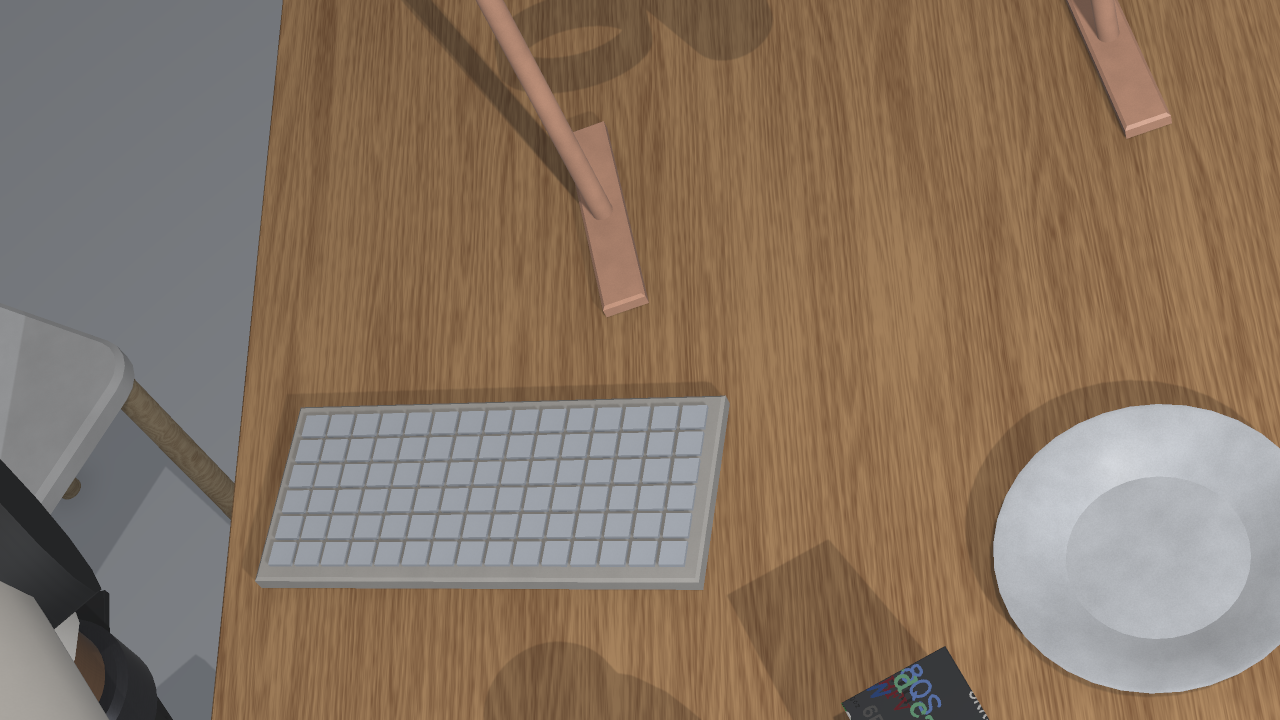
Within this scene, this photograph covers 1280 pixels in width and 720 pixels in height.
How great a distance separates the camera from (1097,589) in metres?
1.158

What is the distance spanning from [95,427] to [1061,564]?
995 millimetres

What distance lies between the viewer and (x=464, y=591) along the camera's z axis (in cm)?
128.9

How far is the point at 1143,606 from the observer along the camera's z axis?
1.145 m

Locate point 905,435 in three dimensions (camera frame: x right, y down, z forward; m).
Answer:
(0.162, 0.046, 1.253)

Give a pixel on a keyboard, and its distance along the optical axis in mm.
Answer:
(499,495), 1299 mm

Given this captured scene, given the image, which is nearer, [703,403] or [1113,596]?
[1113,596]

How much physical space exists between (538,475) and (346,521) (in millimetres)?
132

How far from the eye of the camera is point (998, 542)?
3.851ft

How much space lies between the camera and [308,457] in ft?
4.464

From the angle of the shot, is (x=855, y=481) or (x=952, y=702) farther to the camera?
(x=855, y=481)

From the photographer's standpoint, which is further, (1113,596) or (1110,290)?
(1110,290)

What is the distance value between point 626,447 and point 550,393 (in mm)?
86

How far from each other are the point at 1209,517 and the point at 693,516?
303 millimetres

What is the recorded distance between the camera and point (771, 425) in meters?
1.286

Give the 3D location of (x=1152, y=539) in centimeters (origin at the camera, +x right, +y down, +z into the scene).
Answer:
(29.1, 10.2, 116.4)

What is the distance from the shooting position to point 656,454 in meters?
1.280

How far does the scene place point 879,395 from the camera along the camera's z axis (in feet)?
4.179
